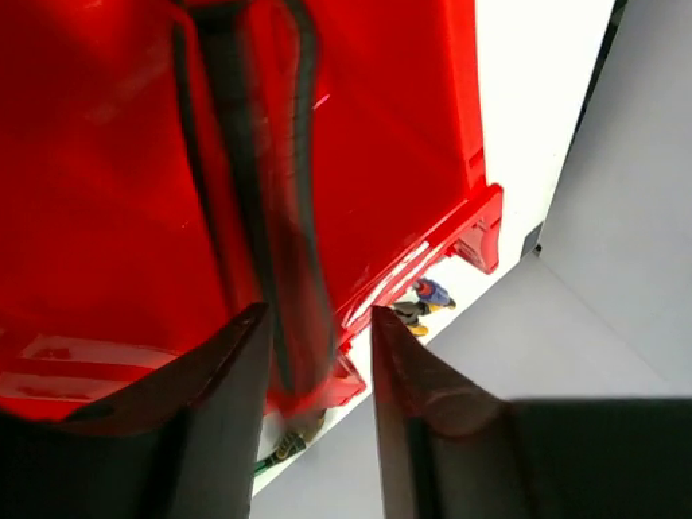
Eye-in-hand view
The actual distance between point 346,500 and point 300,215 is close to eighty centimetres.
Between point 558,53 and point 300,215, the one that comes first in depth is point 300,215.
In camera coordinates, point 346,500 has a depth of eighty-four centimetres.
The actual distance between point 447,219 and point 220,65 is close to eleven centimetres.
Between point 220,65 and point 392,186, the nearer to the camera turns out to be point 220,65.
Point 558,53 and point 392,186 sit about twenty-two centimetres from each other.
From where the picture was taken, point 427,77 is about fifteen centimetres away.
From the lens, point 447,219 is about twenty centimetres away.
